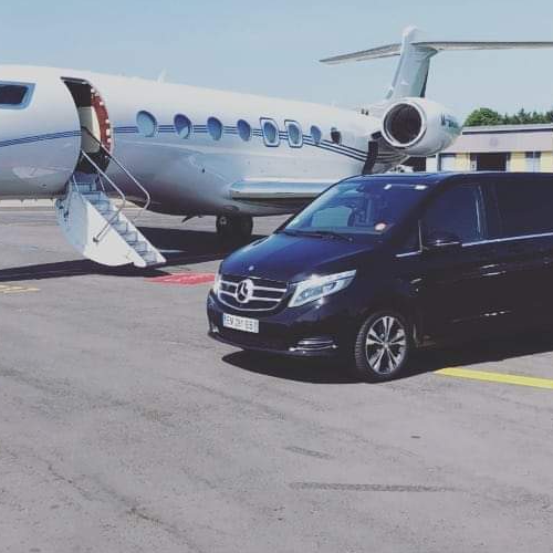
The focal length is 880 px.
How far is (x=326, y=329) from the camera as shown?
7.48 meters

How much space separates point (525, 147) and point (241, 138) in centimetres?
5205

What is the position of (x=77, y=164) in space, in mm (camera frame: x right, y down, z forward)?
(-3612, -2040, 15855)

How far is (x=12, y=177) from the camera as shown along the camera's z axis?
1476 centimetres

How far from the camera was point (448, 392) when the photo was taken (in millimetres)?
7488

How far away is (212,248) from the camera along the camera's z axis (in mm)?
21068

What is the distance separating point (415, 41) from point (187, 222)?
10.2m

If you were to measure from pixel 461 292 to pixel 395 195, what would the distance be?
3.96ft

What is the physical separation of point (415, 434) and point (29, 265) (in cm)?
1214

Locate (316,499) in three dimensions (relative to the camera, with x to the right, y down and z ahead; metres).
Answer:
(0.22, 1.24, 5.02)

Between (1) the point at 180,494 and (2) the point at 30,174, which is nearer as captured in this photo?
(1) the point at 180,494

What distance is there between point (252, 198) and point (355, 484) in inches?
587

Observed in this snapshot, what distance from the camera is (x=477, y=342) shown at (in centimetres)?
963

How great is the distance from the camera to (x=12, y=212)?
37.0 m

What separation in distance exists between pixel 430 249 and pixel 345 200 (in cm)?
137

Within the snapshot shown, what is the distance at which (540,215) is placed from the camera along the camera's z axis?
9.07 meters

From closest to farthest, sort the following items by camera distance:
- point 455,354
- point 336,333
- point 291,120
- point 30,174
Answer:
point 336,333, point 455,354, point 30,174, point 291,120

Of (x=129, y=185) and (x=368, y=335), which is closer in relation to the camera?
(x=368, y=335)

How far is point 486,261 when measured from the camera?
842 centimetres

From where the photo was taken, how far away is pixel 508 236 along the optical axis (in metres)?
8.73

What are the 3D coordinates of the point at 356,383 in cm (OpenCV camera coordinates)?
(70, 93, 776)

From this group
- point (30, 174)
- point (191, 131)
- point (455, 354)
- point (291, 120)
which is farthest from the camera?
point (291, 120)

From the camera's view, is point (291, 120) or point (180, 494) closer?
point (180, 494)
